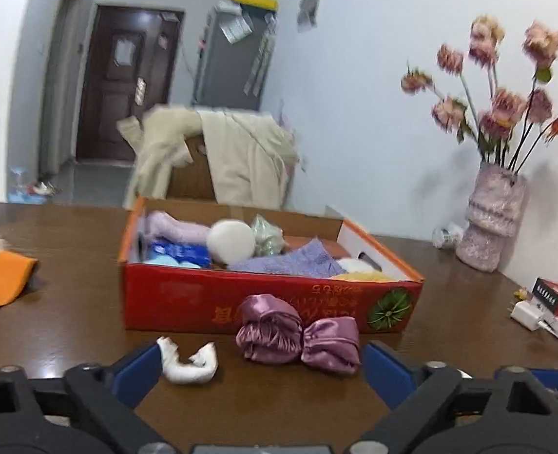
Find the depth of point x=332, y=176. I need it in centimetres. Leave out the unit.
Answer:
170.3
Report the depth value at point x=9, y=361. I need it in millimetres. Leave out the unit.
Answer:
227
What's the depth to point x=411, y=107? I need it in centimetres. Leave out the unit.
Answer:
117.5
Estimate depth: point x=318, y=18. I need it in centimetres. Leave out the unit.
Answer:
198.1
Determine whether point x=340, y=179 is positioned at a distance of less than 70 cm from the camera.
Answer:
no
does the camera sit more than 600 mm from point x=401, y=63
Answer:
yes
